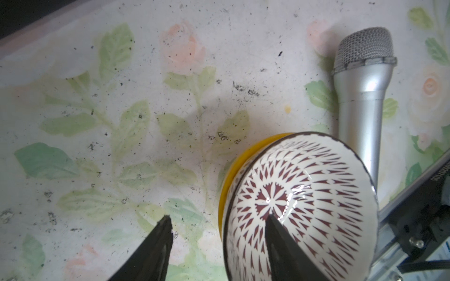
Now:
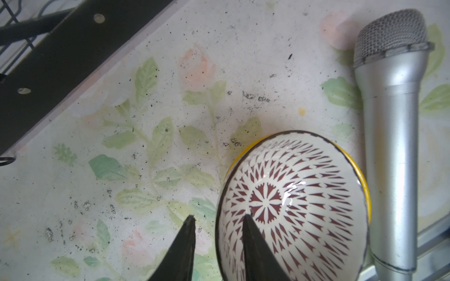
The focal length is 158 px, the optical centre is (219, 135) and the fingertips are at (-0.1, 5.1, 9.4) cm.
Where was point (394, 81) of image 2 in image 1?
[368, 87]
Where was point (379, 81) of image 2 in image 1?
[357, 86]
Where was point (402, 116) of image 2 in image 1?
[372, 118]
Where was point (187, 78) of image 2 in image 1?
[170, 57]
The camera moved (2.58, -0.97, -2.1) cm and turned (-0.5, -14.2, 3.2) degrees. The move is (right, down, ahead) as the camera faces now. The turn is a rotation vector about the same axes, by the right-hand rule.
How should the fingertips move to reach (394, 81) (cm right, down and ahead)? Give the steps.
In image 1: (368, 87)
Lens distortion: small
With the camera's turn undone = (368, 87) rotated by (0.5, 14.2, -3.2) degrees = (463, 56)
Shift in x = 463 - 394 = 69 px
Pixels from centre = 463 - 219 = 244 px
Depth = (focal length * move right - pixels from centre * move ahead) / shift = (158 * 2.58 - 244 * (-2.1)) / 69 = (407.64 - (-512.4)) / 69 = 920.04 / 69 = 13.3 cm
Right of the camera ~ 14.8 cm
Down from the camera ~ -4.3 cm
Offset = (right, down, depth) - fingertips = (14.8, -4.3, 13.3) - (-0.1, 5.1, 9.4) = (14.9, -9.4, 3.9) cm
Between the fingers? no
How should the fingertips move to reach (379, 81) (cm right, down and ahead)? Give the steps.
In image 1: (357, 86)
Lens distortion: small
With the camera's turn undone = (357, 86) rotated by (0.5, 14.2, -3.2) degrees = (444, 57)
Shift in x = 444 - 379 = 65 px
Pixels from centre = 444 - 219 = 225 px
Depth = (focal length * move right - pixels from centre * move ahead) / shift = (158 * 2.58 - 225 * (-2.1)) / 65 = (407.64 - (-472.5)) / 65 = 880.14 / 65 = 13.5 cm
Right of the camera ~ 13.8 cm
Down from the camera ~ -4.3 cm
Offset = (right, down, depth) - fingertips = (13.8, -4.3, 13.5) - (-0.1, 5.1, 9.4) = (13.9, -9.4, 4.1) cm
Between the fingers? no
